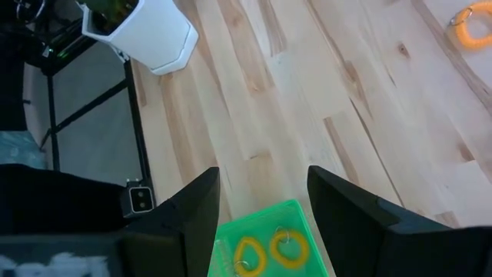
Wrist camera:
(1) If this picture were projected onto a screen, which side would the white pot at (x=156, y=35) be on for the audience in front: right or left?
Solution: left
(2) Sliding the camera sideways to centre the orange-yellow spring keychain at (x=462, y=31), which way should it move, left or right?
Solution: right
